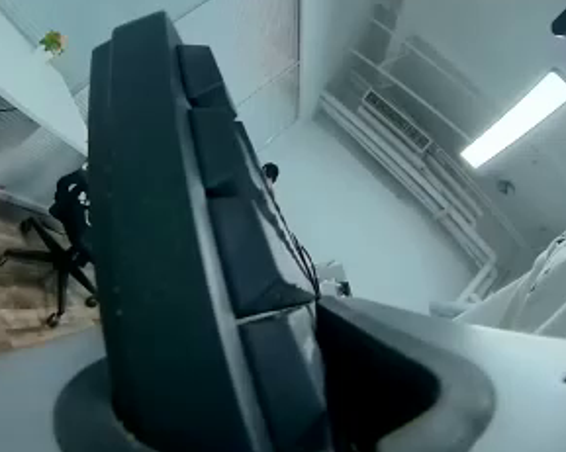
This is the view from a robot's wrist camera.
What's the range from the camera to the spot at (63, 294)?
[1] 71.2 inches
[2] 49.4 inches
[2] 49.4 inches
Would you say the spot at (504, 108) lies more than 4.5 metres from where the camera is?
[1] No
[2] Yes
[1] No
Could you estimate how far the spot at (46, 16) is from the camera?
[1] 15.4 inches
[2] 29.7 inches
[2] 29.7 inches
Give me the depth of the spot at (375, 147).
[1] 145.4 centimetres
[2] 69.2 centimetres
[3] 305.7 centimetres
[3] 305.7 centimetres
